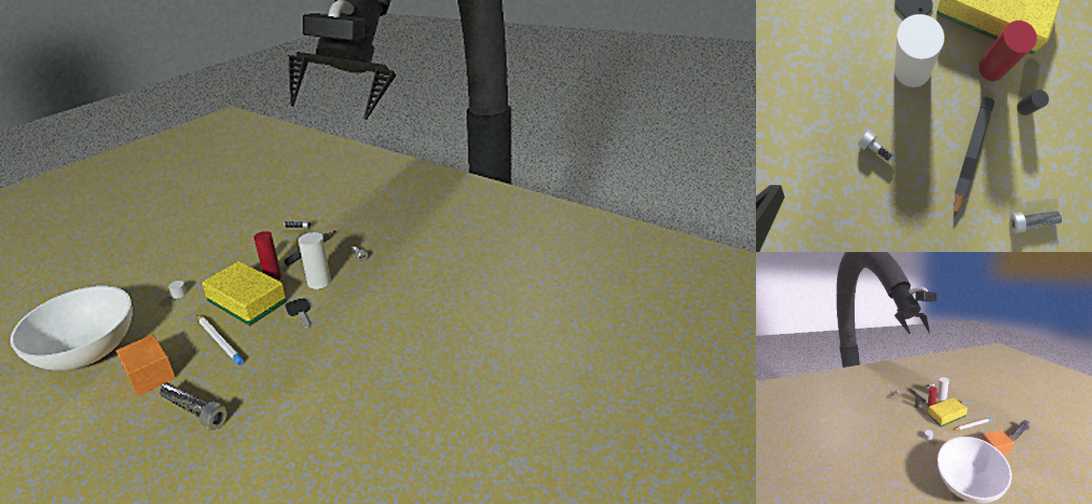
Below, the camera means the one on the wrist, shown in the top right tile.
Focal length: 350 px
From the lens, the cap at (1032, 103) is about 272 millimeters away.
Going straight from the spot at (894, 2) to the spot at (843, 30) covers 50 millimeters.
Between the cylinder at (917, 49) and the pencil at (973, 153), the greater distance from the camera belongs to the pencil.
The camera sees the bolt at (874, 145) at a depth of 272 millimeters.
A straight line from the cylinder at (917, 49) to the spot at (802, 134) would be 118 millimeters long.
The spot at (894, 2) lies at roughly 303 millimeters from the camera.
